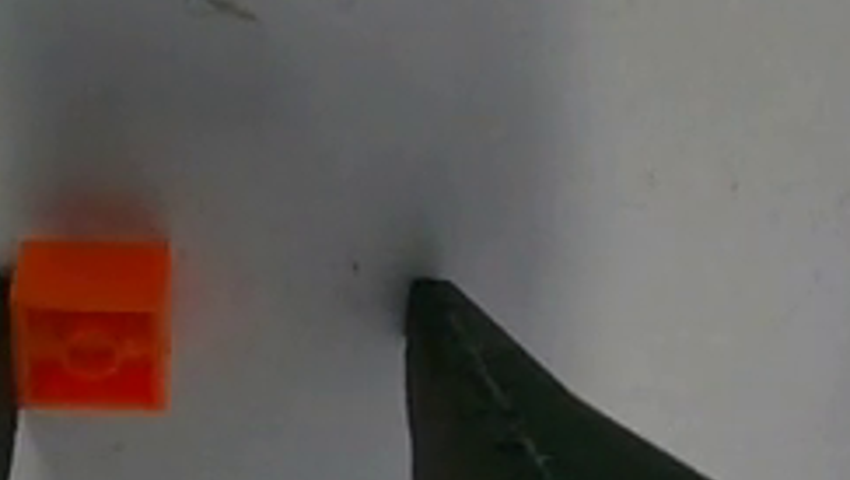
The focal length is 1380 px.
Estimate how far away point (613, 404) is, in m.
0.16
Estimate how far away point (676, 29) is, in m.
0.13
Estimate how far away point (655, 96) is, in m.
0.13
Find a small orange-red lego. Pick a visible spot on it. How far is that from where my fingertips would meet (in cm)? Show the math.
Where the fingertips would meet: pixel (205, 307), depth ≈ 14.9 cm
Small orange-red lego: pixel (92, 303), depth ≈ 13.9 cm
Ahead = object depth − fingertip depth = 13.9 − 14.9 = -1.0 cm
Right of the fingertips ≈ -1.1 cm
Down from the fingertips ≈ -0.2 cm
Total distance = √(ahead² + right² + down²) = √((-1.0)² + (-1.1)² + (-0.2)²) = 1.5 cm
